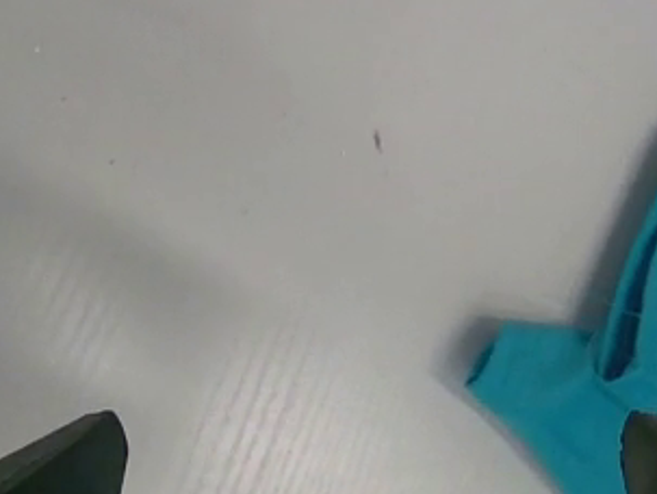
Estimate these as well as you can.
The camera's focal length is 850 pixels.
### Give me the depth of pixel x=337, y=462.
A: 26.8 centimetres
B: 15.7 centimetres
A

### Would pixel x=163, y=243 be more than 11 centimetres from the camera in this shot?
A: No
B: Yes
B

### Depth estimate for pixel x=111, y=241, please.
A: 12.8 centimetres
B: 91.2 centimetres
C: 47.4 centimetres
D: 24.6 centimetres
D

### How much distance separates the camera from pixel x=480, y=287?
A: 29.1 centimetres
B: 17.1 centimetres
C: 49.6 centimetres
A

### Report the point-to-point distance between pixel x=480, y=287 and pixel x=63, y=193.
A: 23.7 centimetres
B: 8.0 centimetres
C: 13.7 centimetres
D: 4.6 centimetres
C

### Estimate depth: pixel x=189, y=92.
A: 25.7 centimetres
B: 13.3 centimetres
A

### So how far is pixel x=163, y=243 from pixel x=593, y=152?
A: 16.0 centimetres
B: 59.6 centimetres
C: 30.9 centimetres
A

